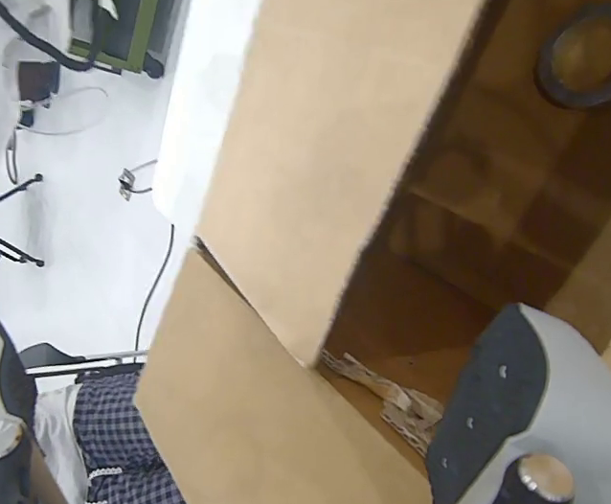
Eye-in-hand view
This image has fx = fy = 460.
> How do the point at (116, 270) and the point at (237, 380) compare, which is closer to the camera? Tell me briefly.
Should be the point at (237, 380).
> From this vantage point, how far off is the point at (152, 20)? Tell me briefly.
Maybe 163 cm.
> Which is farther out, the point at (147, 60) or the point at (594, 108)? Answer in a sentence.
The point at (147, 60) lies farther out.
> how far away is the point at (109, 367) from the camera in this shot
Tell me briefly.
98 cm from the camera.
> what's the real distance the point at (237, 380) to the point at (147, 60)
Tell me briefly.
Roughly 180 cm.
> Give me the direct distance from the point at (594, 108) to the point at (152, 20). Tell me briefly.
Around 172 cm, point to point.
